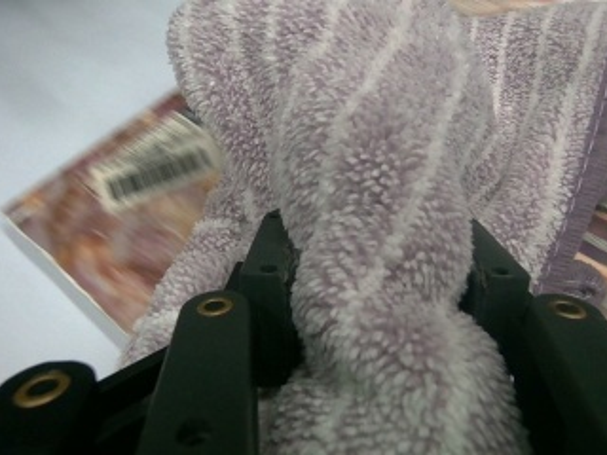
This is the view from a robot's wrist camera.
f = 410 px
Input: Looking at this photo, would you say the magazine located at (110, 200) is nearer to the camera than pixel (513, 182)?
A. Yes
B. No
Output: B
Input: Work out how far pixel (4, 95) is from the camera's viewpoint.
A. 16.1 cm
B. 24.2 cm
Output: A
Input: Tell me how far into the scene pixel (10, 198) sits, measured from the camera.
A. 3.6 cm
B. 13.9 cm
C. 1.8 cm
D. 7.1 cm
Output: B
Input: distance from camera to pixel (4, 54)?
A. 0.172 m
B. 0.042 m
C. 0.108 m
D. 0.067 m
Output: A
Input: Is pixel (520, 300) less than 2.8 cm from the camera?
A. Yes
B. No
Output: B
